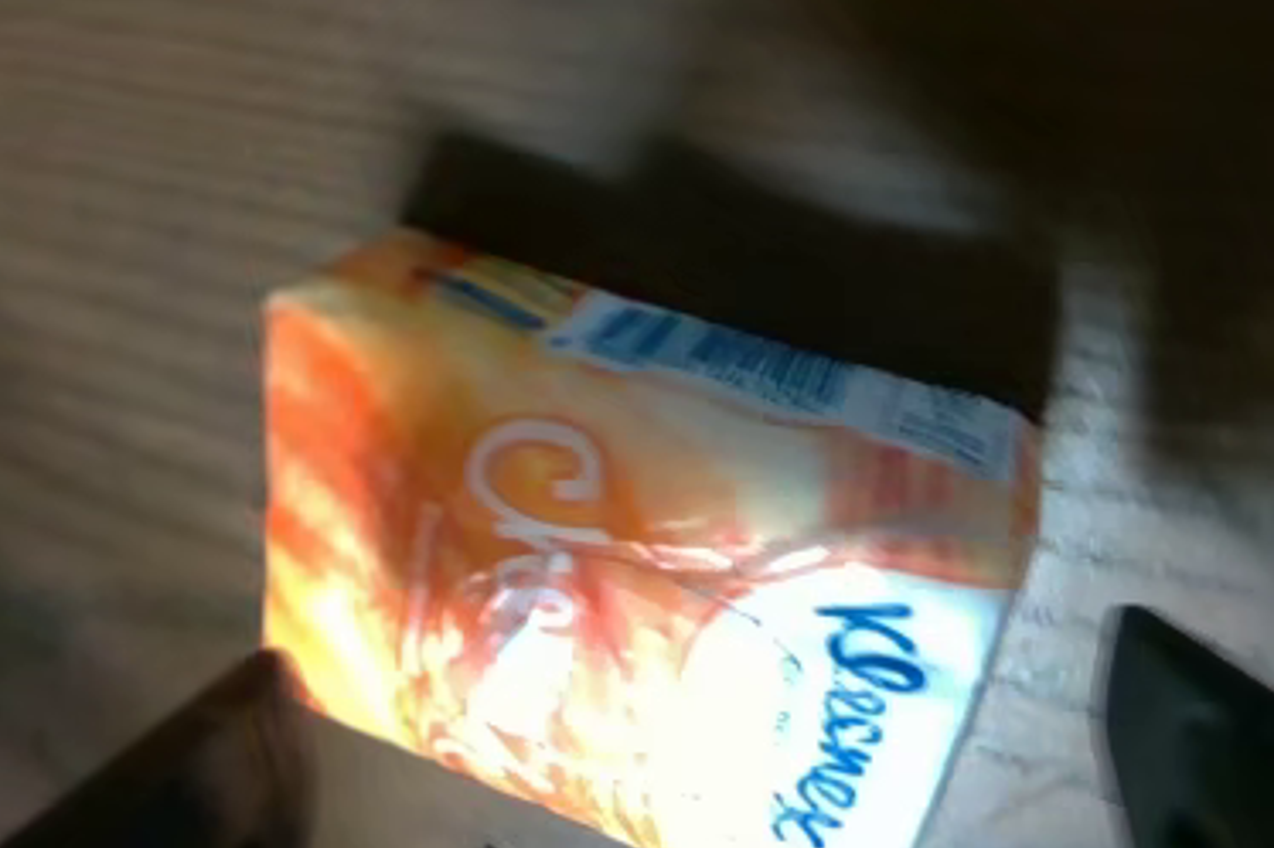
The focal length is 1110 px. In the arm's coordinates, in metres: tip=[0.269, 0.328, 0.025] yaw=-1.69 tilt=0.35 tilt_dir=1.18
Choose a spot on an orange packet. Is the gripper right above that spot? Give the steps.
Orange packet: pixel (648, 536)
Going straight down, the gripper lands at: (687, 696)
Offset right in the picture ~ -0.005 m
Offset up in the picture ~ 0.015 m
Picture right, in the arm's axes = (cos(yaw), sin(yaw)) = (cos(-1.69), sin(-1.69)) = (-0.119, -0.993)
Picture up, in the arm's axes = (-sin(yaw), cos(yaw)) = (0.993, -0.119)
Move = offset right * picture right + offset up * picture up = -0.005 * (-0.119, -0.993) + 0.015 * (0.993, -0.119) = (0.015, 0.003) m
Goal = tip + move = (0.269, 0.328) + (0.015, 0.003) = (0.284, 0.331) m
Length of the move = sqrt(0.015**2 + 0.003**2) = 0.015 m
Lined up (within 0.02 m)? 0.015 < 0.02, so yes
